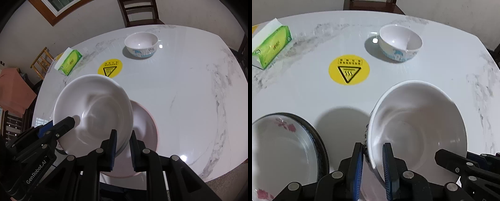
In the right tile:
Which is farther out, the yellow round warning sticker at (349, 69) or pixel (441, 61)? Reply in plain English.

Pixel (441, 61) is deeper.

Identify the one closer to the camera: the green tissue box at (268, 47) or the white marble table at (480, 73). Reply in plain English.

The green tissue box.

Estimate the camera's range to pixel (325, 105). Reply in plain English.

I'd say 28 cm.

